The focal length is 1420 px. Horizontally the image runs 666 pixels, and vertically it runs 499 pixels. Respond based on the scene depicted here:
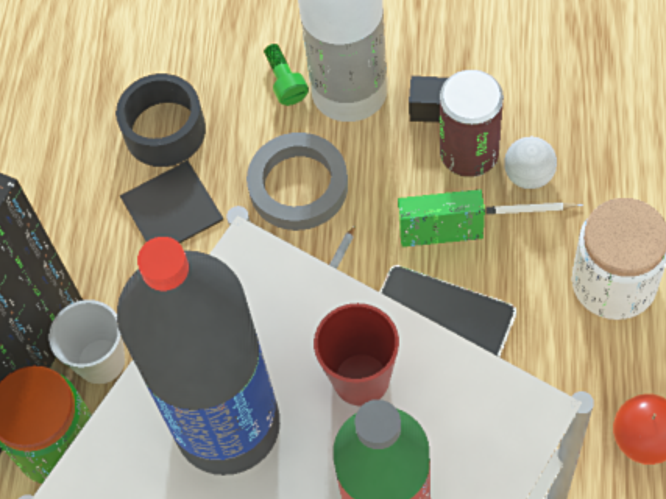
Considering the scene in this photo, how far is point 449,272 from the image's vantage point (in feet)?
4.978

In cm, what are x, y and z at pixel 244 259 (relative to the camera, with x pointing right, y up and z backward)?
(-7.7, -0.9, -122.8)

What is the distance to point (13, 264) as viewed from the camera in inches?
52.33

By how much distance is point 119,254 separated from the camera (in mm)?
1553

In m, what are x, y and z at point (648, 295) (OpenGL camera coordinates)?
(0.320, -0.047, -1.440)

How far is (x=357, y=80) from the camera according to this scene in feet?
5.035

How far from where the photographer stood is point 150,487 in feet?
3.751

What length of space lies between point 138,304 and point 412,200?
0.608 m

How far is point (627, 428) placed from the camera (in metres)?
1.371

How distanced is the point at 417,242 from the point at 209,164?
25.6cm

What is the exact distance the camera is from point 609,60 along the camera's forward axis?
5.321 ft

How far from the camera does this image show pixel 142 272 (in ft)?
2.890

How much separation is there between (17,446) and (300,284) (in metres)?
0.335

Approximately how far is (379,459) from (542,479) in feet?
1.167

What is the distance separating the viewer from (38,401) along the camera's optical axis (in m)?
1.356

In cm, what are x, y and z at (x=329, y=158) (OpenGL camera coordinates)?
(-0.3, 10.1, -156.1)
